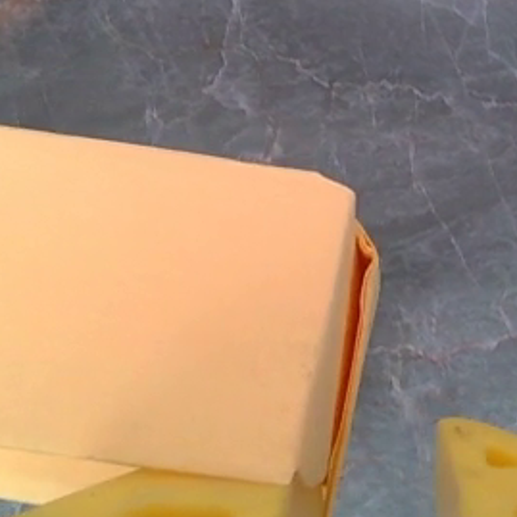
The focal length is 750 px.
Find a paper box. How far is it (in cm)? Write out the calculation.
Pixel: (2, 312)
Edges: (20, 497), (70, 138)
Size in pixels = sqrt((70 - 20)**2 + (497 - 138)**2) = 362 px
Actual size ~ 4.3 cm
Depth = focal length * actual size / size in pixels = 750 * 4.3 / 362 = 8.9 cm
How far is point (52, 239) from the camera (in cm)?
9.1
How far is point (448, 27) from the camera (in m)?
0.210
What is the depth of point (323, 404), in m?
0.085
